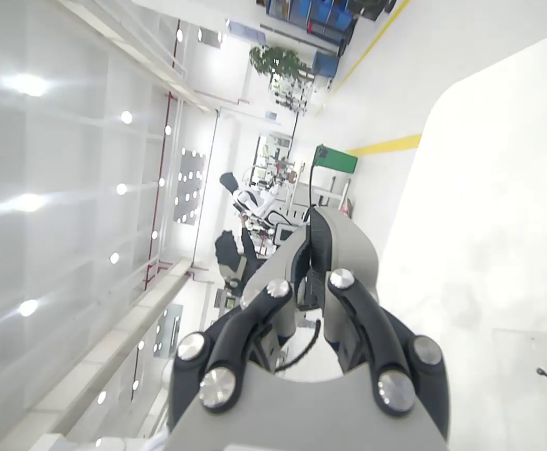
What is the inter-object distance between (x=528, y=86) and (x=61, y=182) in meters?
5.851

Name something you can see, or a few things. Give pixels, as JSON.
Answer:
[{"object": "zip tie", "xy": [311, 189]}]

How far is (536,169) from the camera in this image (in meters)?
0.196

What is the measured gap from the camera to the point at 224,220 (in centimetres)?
722.8

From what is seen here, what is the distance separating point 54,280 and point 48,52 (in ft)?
12.089

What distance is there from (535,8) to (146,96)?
6.941 metres

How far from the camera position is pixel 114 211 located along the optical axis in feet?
18.794

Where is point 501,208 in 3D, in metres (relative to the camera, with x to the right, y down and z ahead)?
(0.255, -0.019, 0.224)

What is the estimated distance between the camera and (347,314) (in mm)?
79

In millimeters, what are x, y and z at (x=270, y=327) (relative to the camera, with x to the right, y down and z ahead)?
(0, 34, 80)

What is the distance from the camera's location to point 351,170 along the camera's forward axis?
2.629 meters

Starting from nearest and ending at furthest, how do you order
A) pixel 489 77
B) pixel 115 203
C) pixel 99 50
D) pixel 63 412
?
pixel 489 77 → pixel 63 412 → pixel 99 50 → pixel 115 203

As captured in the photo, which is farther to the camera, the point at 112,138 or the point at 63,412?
the point at 112,138

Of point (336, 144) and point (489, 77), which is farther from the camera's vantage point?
point (336, 144)

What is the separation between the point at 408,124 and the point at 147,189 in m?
6.542

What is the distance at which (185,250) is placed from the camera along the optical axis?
291.95 inches

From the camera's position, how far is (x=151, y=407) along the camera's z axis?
6054 millimetres

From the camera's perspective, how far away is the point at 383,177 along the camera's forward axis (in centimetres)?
188.3
